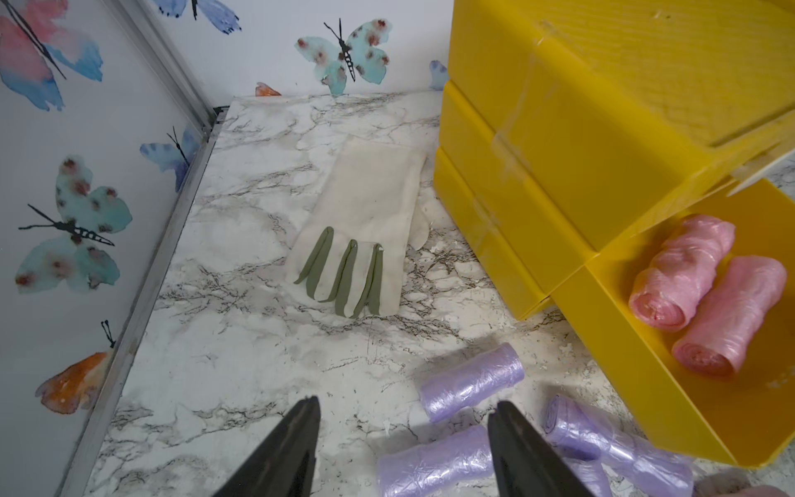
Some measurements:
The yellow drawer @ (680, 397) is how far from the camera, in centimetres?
16.9
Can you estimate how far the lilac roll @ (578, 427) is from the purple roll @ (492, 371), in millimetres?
80
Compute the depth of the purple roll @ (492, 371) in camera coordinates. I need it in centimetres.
26.6
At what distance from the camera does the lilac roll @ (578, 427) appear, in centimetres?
24.3
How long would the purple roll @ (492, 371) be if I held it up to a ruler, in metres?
0.102
